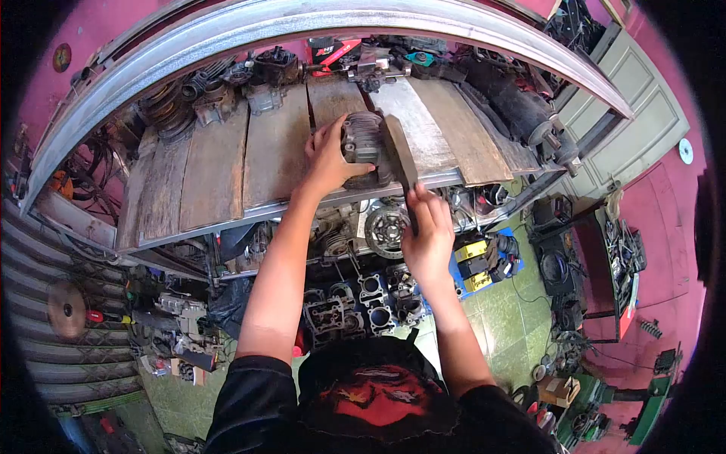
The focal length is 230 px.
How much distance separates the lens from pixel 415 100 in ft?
1.965

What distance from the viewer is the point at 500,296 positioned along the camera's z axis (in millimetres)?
1491

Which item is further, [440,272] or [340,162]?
[340,162]

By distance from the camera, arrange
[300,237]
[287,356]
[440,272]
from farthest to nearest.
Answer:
[300,237], [440,272], [287,356]

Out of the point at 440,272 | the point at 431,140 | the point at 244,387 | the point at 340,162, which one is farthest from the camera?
the point at 431,140

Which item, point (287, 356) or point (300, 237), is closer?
point (287, 356)

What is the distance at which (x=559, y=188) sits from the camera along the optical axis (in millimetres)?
1418

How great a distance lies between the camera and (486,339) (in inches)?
54.39

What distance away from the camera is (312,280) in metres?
1.641

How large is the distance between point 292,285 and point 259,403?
0.616 feet

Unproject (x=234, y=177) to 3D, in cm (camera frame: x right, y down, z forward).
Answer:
(-28.1, -11.6, 47.5)

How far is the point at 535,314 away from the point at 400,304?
4.825 ft

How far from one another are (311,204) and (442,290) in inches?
10.24

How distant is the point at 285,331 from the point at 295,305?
4.4cm

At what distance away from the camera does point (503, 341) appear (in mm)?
1370

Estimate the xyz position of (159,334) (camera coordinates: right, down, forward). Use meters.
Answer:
(-1.475, 0.796, 1.135)

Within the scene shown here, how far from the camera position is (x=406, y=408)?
0.261m

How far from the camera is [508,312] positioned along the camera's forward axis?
1435 mm

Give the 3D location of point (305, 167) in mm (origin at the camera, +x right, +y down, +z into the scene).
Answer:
(-112, -132, 490)

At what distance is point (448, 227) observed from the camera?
1.091 feet

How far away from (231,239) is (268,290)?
58.7 centimetres

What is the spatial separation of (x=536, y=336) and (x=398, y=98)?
2.021 meters

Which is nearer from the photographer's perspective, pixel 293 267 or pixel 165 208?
pixel 293 267
